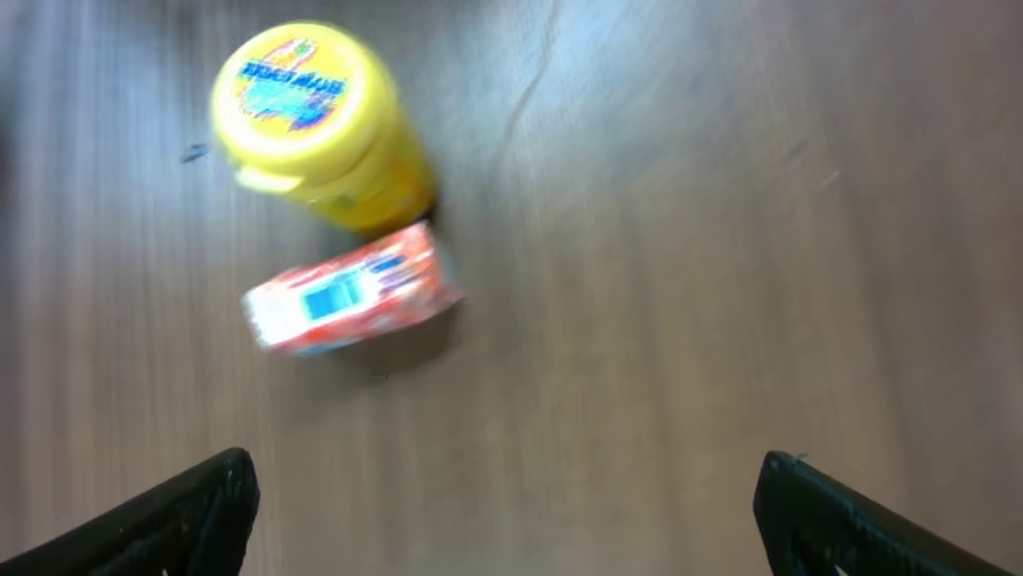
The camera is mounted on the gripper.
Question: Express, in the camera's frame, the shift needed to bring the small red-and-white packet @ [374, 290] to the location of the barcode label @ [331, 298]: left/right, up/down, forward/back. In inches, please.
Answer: left 0.7, down 0.1, forward 0.0

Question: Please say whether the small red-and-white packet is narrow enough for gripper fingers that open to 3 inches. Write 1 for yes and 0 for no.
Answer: 1

